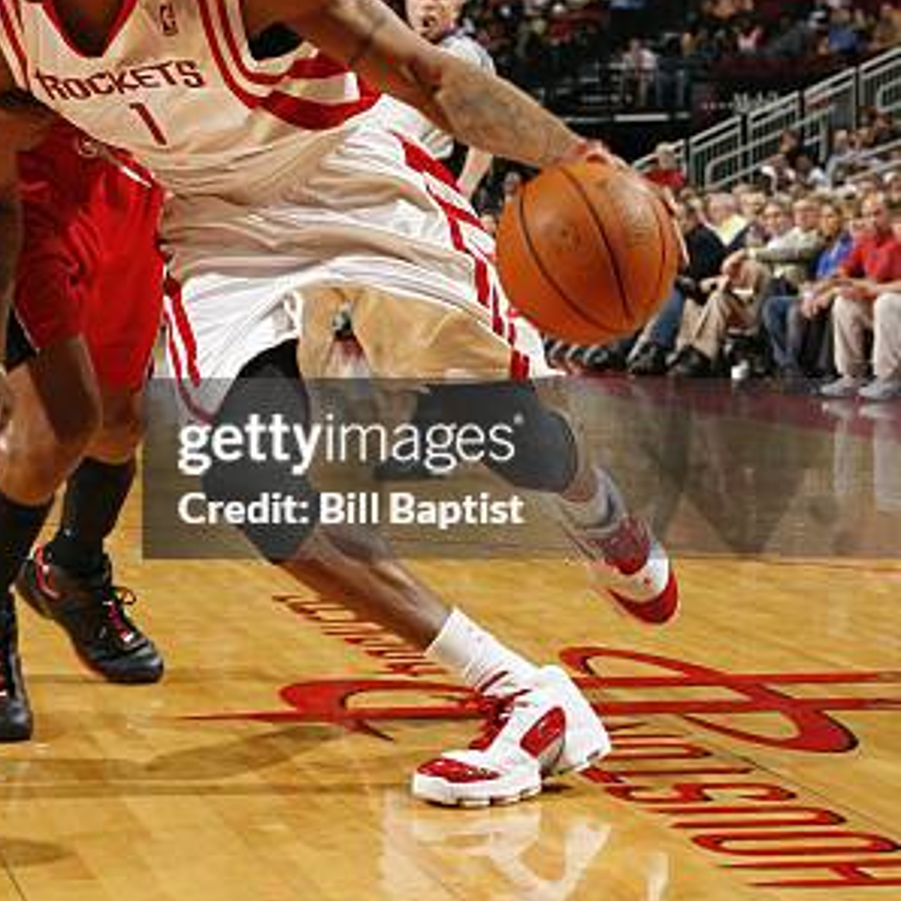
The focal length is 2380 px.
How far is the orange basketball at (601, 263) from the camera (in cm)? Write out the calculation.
Edge pixels: (589, 157), (589, 347)
Physical span ≈ 26.2 cm
Span in the image = 347 − 157 = 190 px
Distance from the camera = focal length × physical span ÷ span in the image = 2380 × 26.2 ÷ 190 = 328.2 cm
